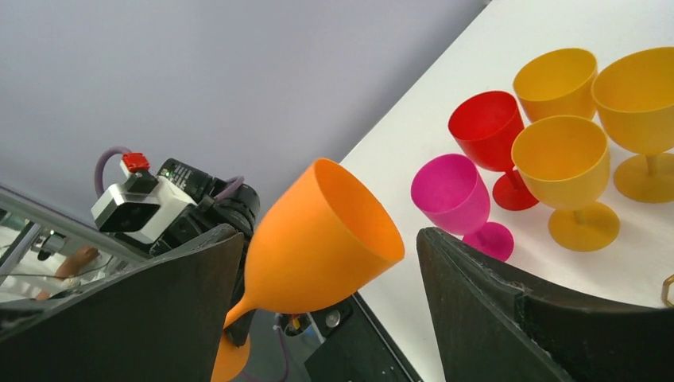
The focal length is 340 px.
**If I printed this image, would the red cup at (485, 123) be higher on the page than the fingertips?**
Yes.

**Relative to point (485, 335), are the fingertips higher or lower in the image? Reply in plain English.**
The fingertips are higher in the image.

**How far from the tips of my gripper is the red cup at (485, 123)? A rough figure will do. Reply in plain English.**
Around 383 mm to the red cup.

